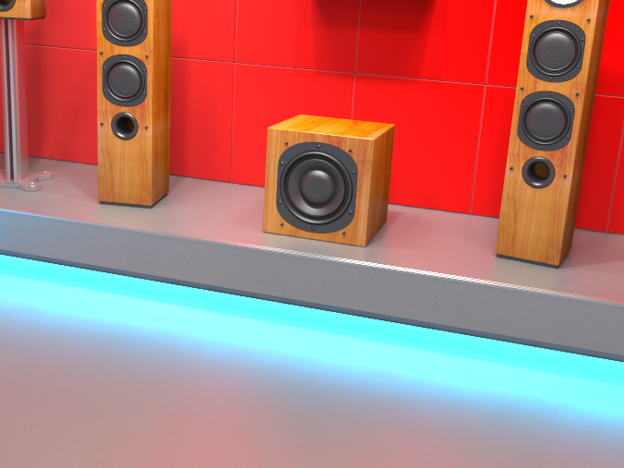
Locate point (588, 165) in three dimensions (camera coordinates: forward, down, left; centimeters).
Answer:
(301, -25, -101)

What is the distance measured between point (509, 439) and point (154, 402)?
35.7 inches

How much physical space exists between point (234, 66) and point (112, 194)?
0.75 m

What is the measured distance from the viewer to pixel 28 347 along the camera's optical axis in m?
2.38

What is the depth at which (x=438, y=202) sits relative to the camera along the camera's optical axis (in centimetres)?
321

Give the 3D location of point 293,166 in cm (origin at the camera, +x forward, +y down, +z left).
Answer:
(270, -22, 6)

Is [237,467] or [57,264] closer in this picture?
[237,467]

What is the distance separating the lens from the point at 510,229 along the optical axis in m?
2.64

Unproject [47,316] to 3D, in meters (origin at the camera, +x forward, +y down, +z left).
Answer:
(2.61, 0.26, 0.85)

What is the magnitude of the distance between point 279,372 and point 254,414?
250 millimetres

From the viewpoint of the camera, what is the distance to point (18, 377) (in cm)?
220

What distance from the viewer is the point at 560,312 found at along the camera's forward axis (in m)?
2.38

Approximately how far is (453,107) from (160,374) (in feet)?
5.03

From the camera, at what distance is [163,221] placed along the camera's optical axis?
284cm

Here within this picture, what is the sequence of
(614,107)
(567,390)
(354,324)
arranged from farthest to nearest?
(614,107), (354,324), (567,390)

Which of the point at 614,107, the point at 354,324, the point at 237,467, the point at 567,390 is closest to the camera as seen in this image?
the point at 237,467

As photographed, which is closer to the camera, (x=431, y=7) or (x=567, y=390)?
(x=567, y=390)

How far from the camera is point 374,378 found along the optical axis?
92.2 inches

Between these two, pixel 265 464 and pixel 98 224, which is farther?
pixel 98 224

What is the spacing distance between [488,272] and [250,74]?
1340 millimetres

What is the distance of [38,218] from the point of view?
9.25 ft

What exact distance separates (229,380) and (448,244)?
94cm

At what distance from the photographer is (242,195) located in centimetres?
326
